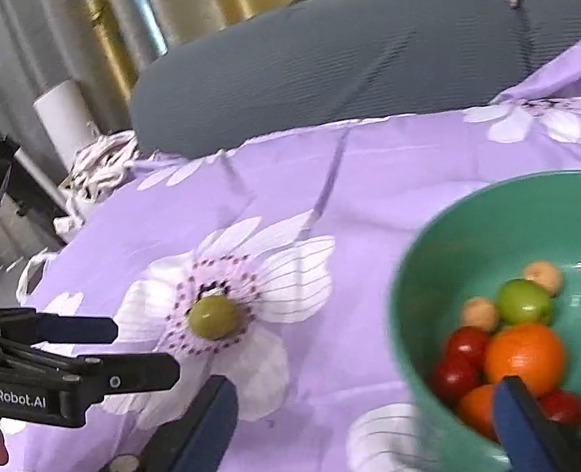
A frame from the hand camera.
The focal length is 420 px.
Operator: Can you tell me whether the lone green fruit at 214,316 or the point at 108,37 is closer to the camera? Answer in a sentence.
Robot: Of the lone green fruit at 214,316 and the point at 108,37, the camera is closer to the lone green fruit at 214,316.
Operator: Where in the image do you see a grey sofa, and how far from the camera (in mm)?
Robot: 368,63, 608 millimetres
